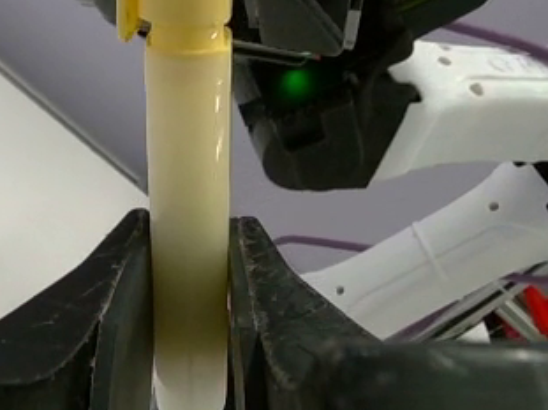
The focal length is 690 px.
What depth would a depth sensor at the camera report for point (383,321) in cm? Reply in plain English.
Somewhere near 48.2 centimeters.

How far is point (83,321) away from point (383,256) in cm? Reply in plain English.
The distance is about 41.5 centimeters.

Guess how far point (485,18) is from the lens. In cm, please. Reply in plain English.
68.0 centimeters or so.

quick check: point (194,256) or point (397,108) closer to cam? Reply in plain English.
Point (194,256) is nearer the lens.

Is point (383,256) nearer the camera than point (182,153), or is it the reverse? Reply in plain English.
Point (182,153) is nearer the lens.

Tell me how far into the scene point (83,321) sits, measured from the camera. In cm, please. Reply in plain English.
About 8.6 centimeters from the camera.

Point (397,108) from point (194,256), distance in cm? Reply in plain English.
They're about 20.8 centimeters apart.

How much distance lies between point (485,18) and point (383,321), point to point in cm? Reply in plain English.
It comes to 35.5 centimeters.

